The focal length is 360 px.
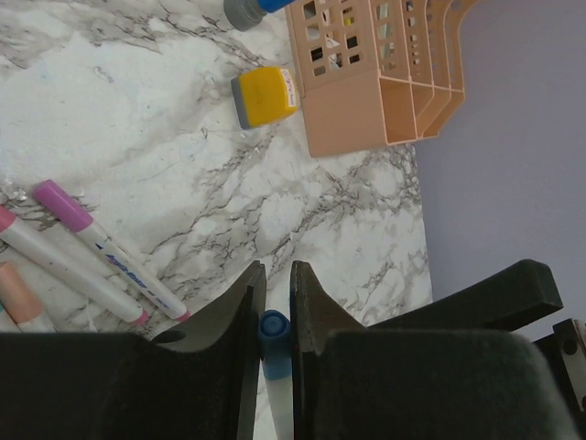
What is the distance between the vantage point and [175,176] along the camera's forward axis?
0.847 feet

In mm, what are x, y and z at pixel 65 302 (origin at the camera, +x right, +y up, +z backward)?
(-130, -44, -200)

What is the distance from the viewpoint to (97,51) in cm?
21.8

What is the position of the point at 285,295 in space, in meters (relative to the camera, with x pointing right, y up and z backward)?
(-0.011, -0.068, -0.346)

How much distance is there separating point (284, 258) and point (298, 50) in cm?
21.1

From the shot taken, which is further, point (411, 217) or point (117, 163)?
point (411, 217)

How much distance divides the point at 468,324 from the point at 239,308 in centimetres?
10.3

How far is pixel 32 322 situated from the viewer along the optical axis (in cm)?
17.9

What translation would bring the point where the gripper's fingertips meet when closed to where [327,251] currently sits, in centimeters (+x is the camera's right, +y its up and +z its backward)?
(4.2, -1.2, -25.9)

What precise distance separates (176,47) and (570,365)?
29.4cm

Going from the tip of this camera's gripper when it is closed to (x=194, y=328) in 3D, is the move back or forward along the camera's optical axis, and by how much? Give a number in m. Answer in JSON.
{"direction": "back", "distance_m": 0.070}

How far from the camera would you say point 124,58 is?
23.1 cm

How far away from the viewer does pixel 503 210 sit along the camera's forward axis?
600 mm

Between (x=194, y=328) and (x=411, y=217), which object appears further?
(x=411, y=217)

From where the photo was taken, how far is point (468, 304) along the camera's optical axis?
0.151m

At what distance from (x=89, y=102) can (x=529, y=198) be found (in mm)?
616

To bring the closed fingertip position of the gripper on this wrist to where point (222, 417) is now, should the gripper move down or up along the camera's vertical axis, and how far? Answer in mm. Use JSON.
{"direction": "down", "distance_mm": 17}

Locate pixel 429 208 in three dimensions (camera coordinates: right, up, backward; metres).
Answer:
(0.250, 0.031, -0.671)

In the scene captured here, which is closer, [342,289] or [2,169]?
[2,169]

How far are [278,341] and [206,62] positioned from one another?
0.242 metres

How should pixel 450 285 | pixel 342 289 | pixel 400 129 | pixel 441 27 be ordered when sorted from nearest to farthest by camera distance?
pixel 400 129
pixel 342 289
pixel 441 27
pixel 450 285

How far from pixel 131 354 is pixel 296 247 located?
0.331 meters

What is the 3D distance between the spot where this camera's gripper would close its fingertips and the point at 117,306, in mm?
124

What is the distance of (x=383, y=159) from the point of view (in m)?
0.533

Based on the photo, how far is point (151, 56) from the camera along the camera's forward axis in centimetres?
24.6

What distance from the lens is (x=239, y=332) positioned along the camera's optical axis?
8.0 centimetres

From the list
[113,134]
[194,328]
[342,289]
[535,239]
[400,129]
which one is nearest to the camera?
[194,328]
